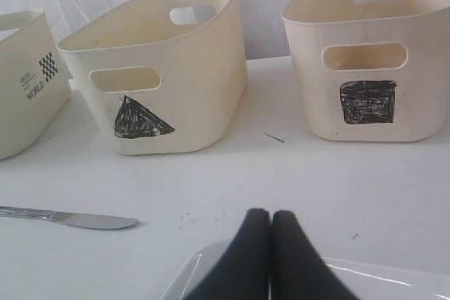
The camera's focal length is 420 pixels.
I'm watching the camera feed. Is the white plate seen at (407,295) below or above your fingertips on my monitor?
Below.
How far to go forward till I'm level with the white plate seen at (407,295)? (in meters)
0.158 m.
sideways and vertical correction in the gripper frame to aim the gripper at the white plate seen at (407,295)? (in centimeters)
Right: 10.8 cm; down: 16.2 cm.
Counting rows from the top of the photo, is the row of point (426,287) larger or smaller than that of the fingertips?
Larger.
